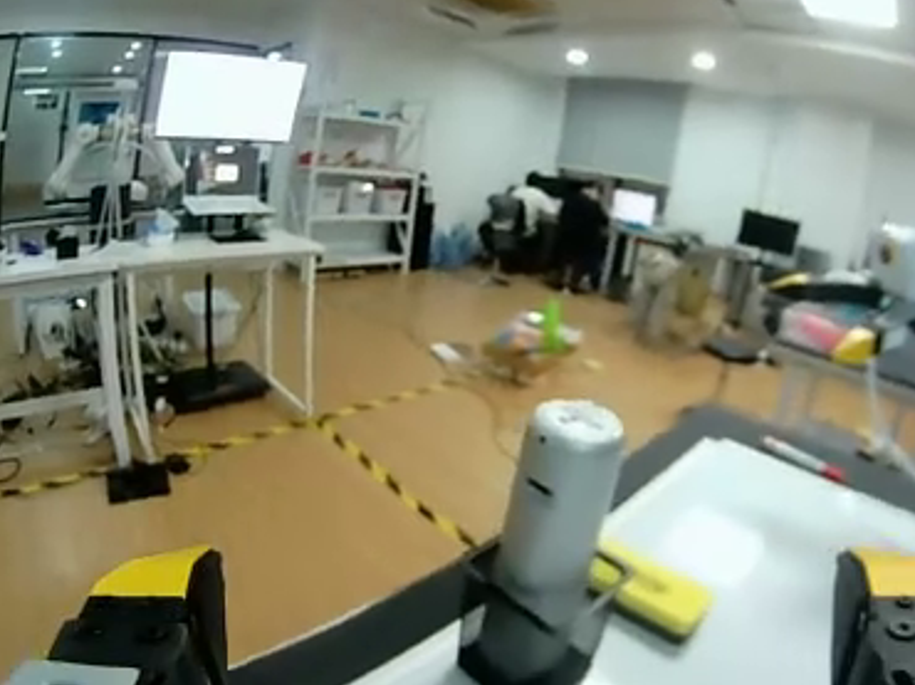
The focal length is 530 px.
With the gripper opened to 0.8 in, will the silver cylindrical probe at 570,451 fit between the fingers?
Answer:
no
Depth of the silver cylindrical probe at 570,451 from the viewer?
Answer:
approximately 230 mm
